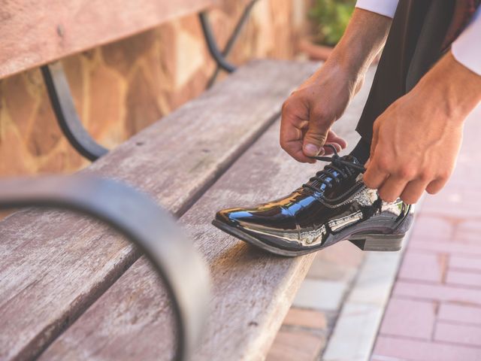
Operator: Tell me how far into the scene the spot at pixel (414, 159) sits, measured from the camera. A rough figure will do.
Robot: About 1.3 meters.
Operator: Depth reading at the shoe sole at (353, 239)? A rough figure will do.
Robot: About 1.5 meters.
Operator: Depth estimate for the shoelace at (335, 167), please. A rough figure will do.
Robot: About 1.4 meters.
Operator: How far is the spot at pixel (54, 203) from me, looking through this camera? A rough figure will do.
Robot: About 1.0 meters.
